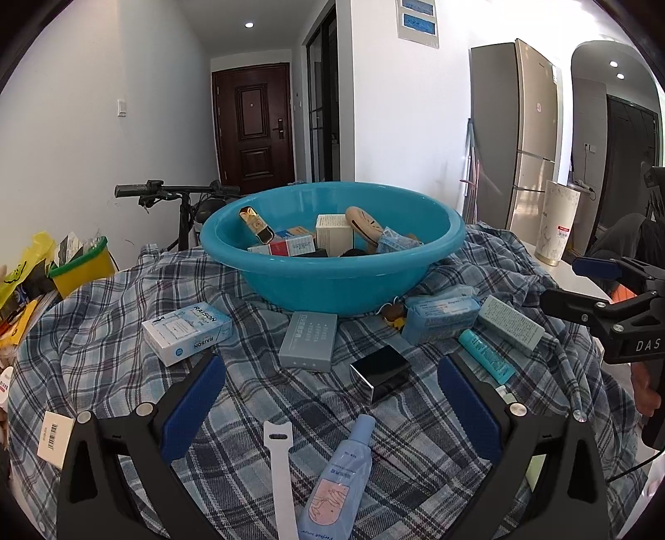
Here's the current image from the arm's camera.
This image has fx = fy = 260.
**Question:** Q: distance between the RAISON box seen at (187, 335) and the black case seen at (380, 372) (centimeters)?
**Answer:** 17.9 cm

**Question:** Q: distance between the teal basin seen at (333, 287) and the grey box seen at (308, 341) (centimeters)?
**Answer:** 5.5 cm

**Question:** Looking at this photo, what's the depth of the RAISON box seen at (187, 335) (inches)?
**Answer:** 8.4 in

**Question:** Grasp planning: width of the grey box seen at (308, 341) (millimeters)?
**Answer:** 49 mm

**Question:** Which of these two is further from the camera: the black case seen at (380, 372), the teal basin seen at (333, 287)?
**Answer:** The teal basin

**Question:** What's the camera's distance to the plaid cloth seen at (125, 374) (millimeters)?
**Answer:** 188 mm

